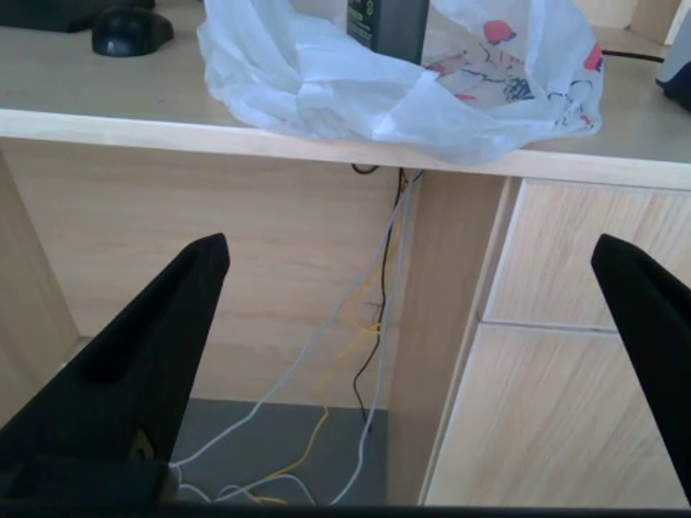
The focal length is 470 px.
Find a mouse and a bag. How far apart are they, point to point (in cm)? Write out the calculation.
Mouse: pixel (131, 30), depth ≈ 40.0 cm
Bag: pixel (503, 91), depth ≈ 34.6 cm
Gap across the image ≈ 31.1 cm
Depth gap = 40.0 - 34.6 = 5.4 cm
Straight-line distance = sqrt(gap across the image^2 + depth gap^2) = sqrt(31.1^2 + 5.4^2) = 31.6 cm
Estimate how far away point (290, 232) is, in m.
0.884
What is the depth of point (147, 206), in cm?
86.6
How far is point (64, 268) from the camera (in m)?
0.972
